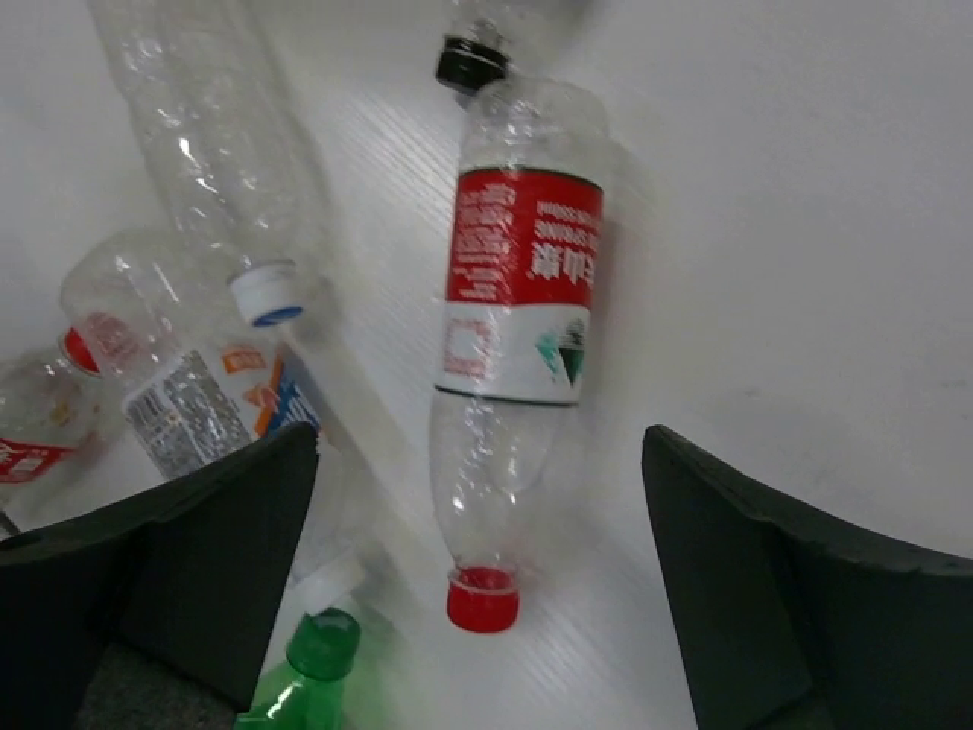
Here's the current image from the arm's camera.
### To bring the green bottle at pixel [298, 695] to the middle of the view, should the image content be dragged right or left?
right

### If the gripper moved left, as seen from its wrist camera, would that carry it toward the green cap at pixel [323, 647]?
yes

